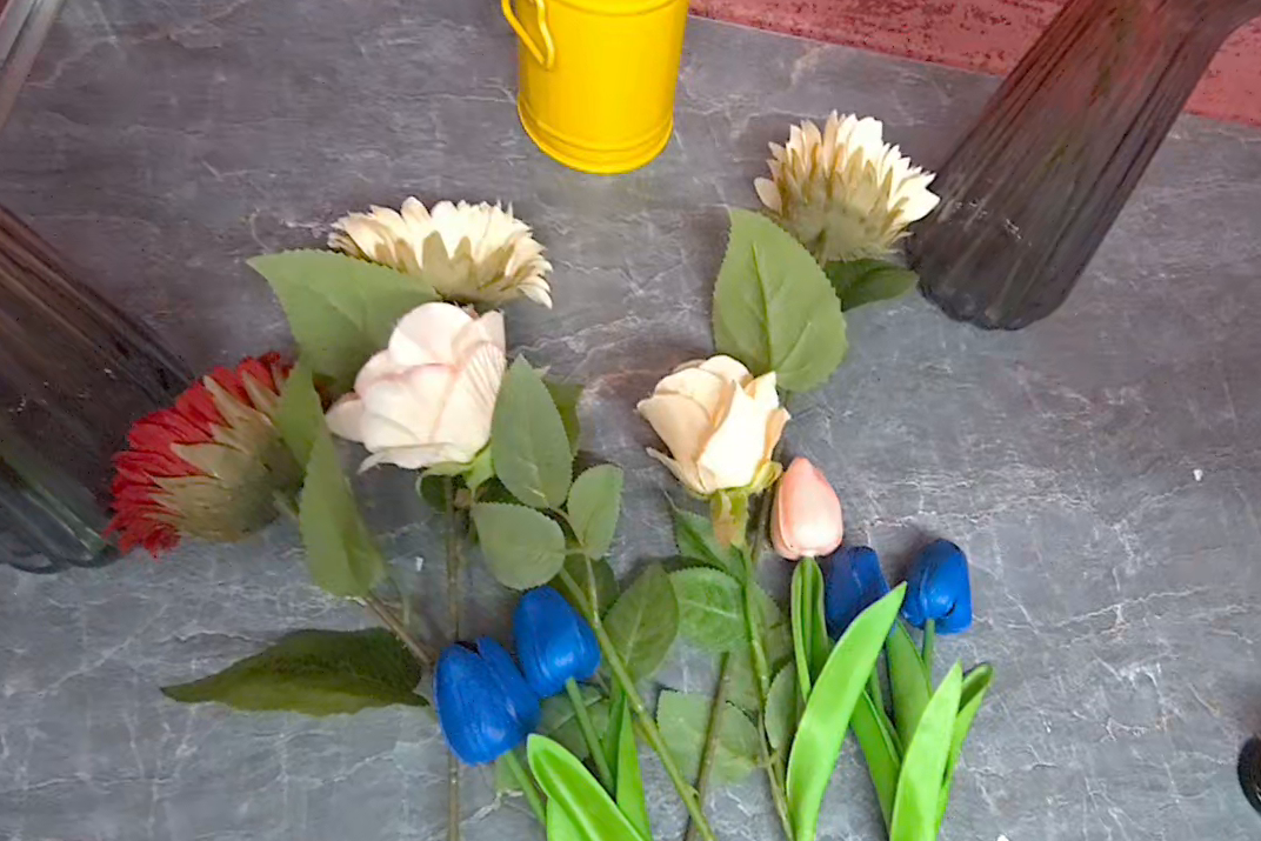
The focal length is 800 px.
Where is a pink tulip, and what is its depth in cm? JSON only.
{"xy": [806, 508], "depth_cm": 36.9}
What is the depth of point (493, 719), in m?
0.295
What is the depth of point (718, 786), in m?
0.347
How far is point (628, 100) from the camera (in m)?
0.422
